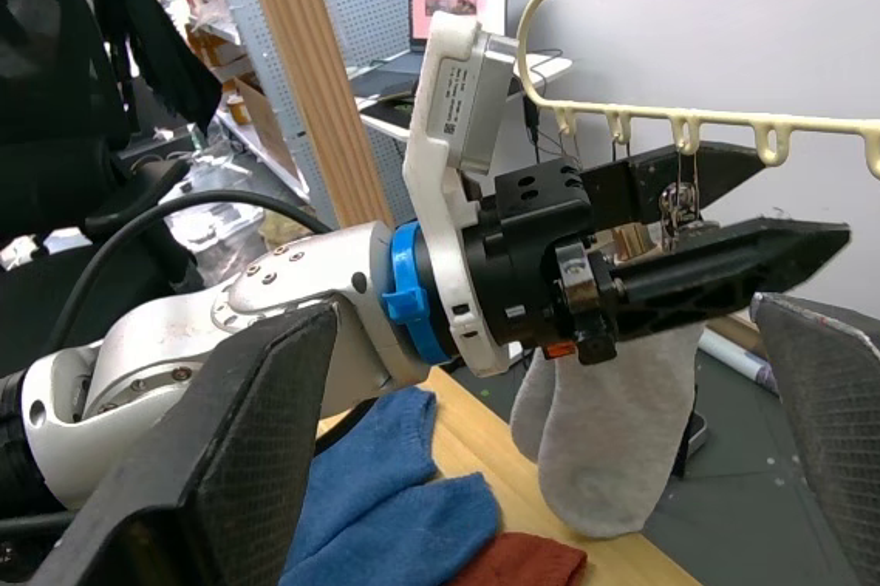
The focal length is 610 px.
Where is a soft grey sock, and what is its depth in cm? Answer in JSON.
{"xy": [620, 413], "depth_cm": 31.3}
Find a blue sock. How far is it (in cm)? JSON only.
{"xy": [421, 537], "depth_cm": 36.2}
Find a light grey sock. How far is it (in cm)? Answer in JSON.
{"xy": [531, 408], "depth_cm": 35.3}
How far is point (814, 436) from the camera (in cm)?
8.8
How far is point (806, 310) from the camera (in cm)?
9.3
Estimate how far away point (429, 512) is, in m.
0.377
